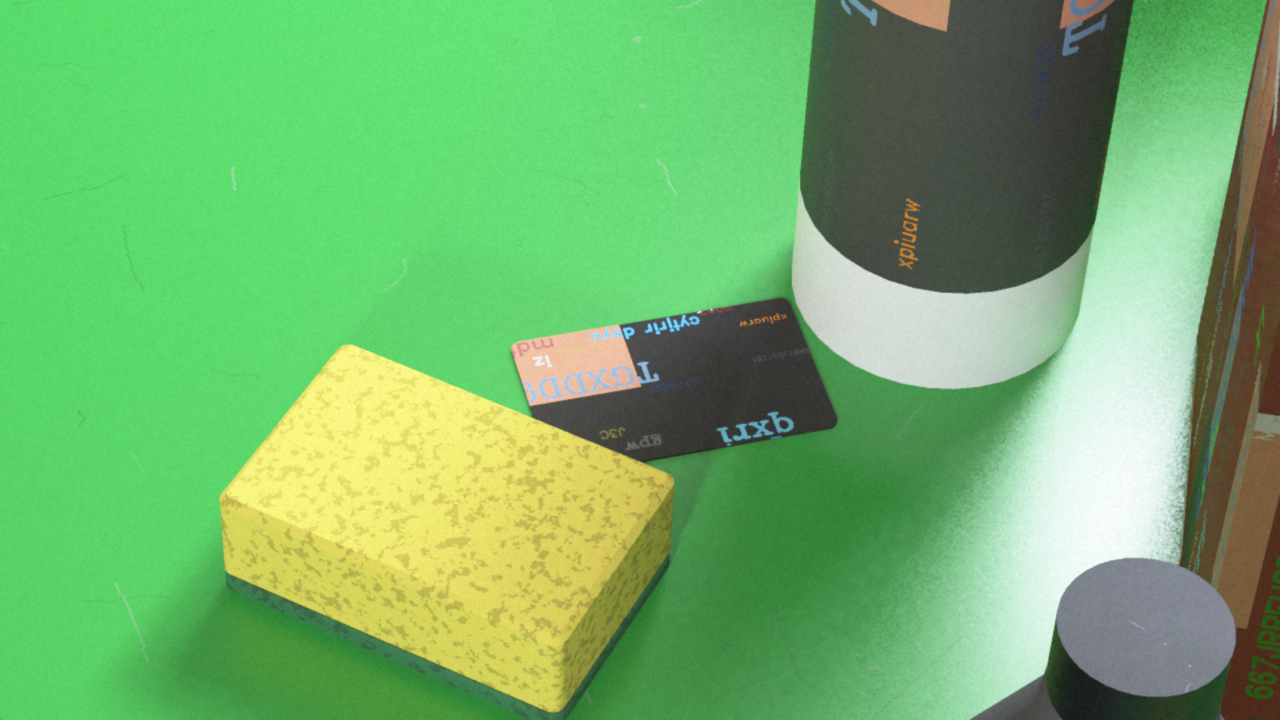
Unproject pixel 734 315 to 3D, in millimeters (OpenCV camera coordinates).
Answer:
(28, -13, 1086)

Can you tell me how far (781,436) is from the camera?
1.054 meters

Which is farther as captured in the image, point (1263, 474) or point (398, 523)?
point (398, 523)

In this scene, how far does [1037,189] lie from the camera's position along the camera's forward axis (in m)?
1.017

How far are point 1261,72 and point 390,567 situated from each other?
0.268 m

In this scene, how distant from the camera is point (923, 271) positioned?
1036 millimetres

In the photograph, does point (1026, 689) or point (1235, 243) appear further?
point (1235, 243)

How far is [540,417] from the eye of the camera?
3.463ft

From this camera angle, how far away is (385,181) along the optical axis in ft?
3.682

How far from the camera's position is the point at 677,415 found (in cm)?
105.8

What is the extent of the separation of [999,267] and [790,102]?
14.2 centimetres

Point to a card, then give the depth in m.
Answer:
[679,381], 1.067 m

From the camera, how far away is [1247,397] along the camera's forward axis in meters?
0.867

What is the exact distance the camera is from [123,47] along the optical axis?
1.161m

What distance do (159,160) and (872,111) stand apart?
0.245 metres

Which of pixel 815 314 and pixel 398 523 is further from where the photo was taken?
pixel 815 314

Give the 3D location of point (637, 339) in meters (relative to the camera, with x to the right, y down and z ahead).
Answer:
(-0.001, -0.006, 1.078)

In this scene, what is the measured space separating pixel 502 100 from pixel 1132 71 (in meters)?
0.203
